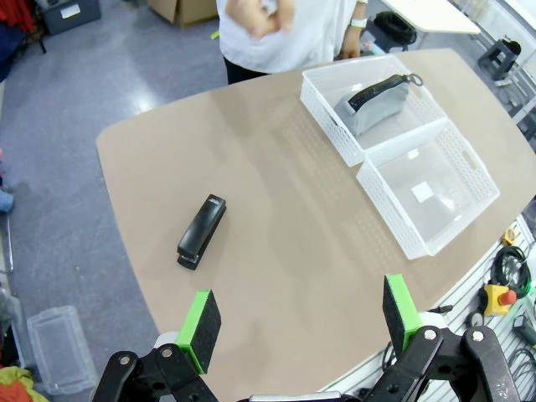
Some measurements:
Prompt: What is the distance between the grey pouch near (377, 104) and the black stapler near (202, 232), measured point to point, in mm?
Response: Somewhere around 447 mm.

Prompt: How far is the black stapler from me, looking through this camera, in mm?
Response: 436 mm from the camera.

Prompt: I'd like to know the width of the black stapler. (in mm)
Response: Probably around 36 mm.

Prompt: longest dimension the black stapler
(in mm)
Response: I'd guess 119 mm.

Prompt: What depth does the camera see the grey pouch at, in mm?
Response: About 599 mm from the camera.

